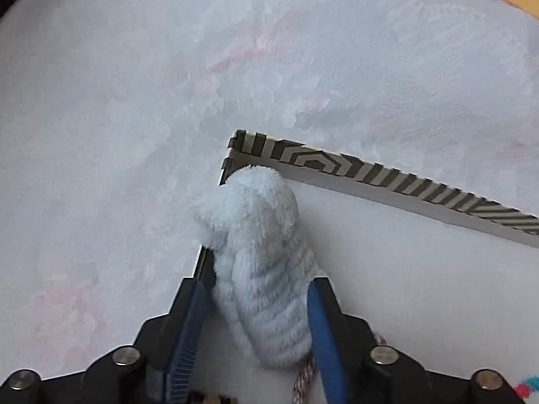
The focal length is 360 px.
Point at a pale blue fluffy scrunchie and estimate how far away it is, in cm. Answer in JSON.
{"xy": [266, 260], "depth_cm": 13.1}
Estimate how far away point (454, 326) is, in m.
0.180
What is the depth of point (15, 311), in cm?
15.2
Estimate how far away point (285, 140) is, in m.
0.171
